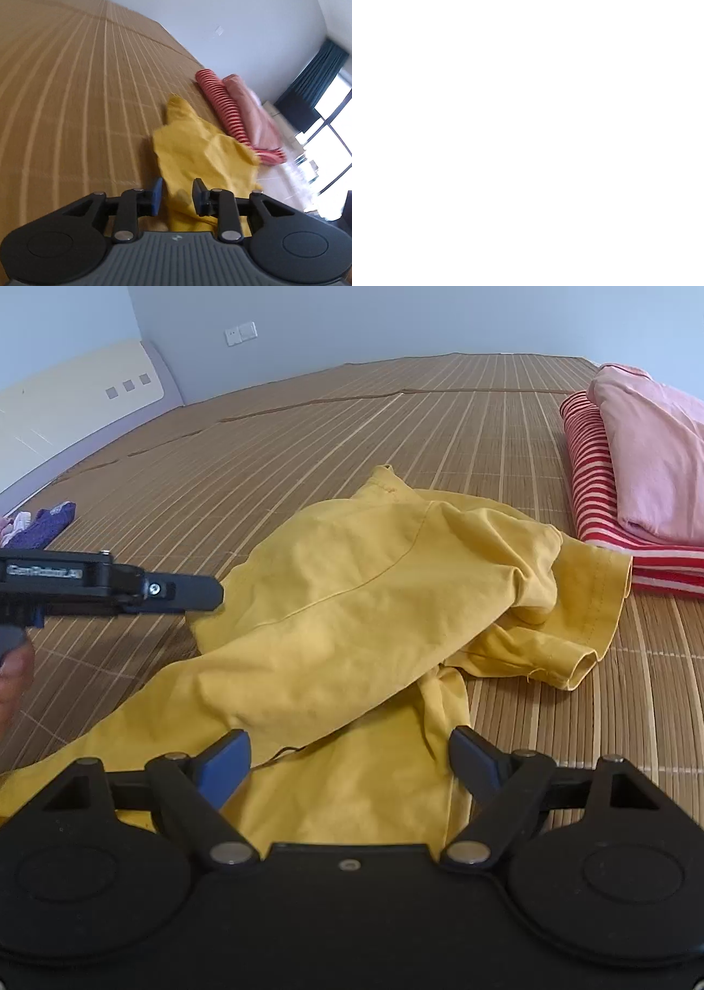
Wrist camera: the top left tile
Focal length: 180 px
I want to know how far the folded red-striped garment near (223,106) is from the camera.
40 cm
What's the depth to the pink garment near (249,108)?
37 cm
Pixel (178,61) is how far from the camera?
60 cm
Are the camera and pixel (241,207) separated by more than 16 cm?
No
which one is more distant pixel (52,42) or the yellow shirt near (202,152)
Pixel (52,42)
